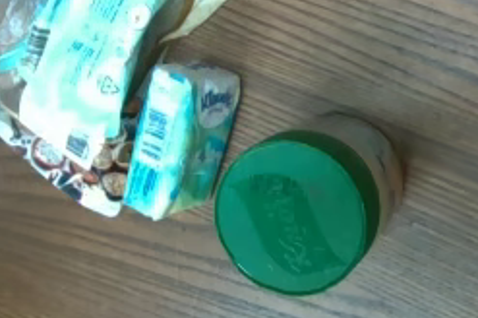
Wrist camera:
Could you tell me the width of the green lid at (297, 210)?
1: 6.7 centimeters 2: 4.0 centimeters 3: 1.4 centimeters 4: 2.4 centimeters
1
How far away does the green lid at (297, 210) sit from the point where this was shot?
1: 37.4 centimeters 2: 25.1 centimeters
2
